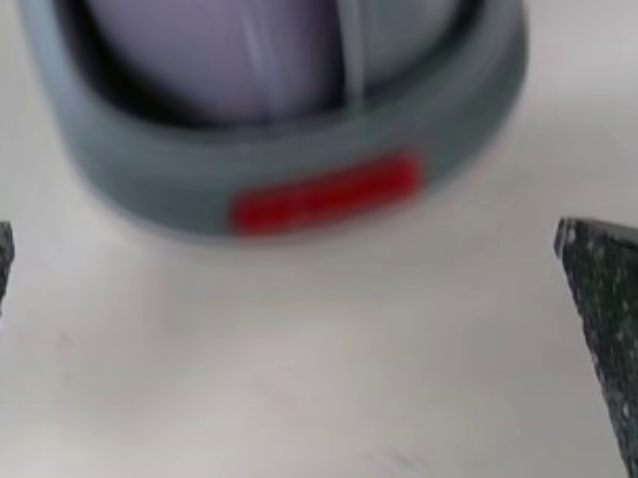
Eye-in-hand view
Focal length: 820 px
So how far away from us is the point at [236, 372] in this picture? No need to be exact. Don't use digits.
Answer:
thirteen centimetres
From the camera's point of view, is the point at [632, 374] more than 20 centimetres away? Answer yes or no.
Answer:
no
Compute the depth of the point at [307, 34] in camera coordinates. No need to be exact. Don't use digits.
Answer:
eight centimetres
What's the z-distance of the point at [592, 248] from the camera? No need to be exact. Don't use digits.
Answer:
ten centimetres
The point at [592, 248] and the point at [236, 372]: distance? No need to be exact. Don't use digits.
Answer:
six centimetres
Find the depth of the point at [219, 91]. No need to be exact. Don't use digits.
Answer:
nine centimetres
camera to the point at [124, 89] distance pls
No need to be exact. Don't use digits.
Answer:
nine centimetres
